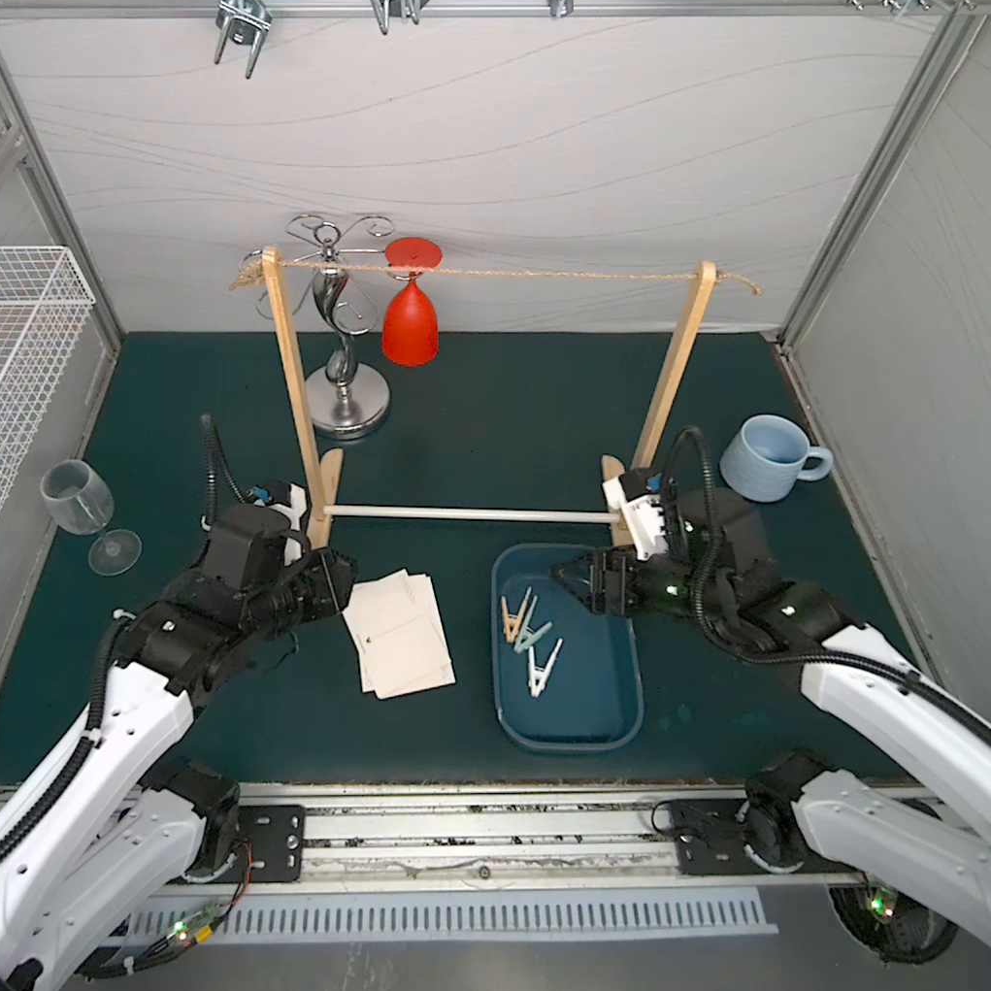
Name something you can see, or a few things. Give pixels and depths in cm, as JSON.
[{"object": "clear glass cup", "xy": [80, 502], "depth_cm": 88.2}]
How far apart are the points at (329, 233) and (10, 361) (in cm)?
39.4
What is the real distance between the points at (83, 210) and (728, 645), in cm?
103.8
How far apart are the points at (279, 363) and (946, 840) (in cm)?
70.7
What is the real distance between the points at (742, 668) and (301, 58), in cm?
82.1
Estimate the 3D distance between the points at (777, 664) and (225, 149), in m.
0.895
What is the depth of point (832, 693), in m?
0.546
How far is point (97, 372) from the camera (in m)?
1.218
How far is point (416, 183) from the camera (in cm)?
102.9
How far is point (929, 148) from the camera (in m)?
0.954
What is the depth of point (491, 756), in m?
0.803
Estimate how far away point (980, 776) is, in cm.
45.7
